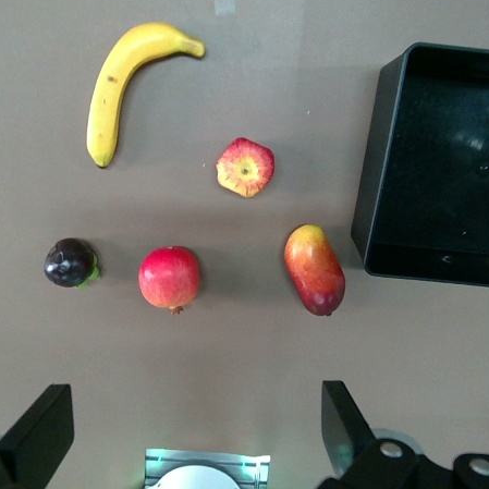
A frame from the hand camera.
Relative to the banana, is a leftward gripper move in the camera view a move toward or away from it?

Toward

Suppose you stand behind the camera facing the same way. Which shoulder, left or right, is the pomegranate closer to?

Left

From which side of the photo should a sideways-moving cover start so that the apple stays visible longer than the pomegranate, left or right?

Left

If the camera pans right, will the banana drift toward the middle of the frame?

No

If the wrist rolled 180 degrees so the camera is upside down, would the small dark purple fruit at pixel [71, 263] show up to the left or right of the apple?

Right

After releasing the red-yellow mango, which way in the camera image should the wrist move to get to the small dark purple fruit at pixel [71, 263], left or right?

Left

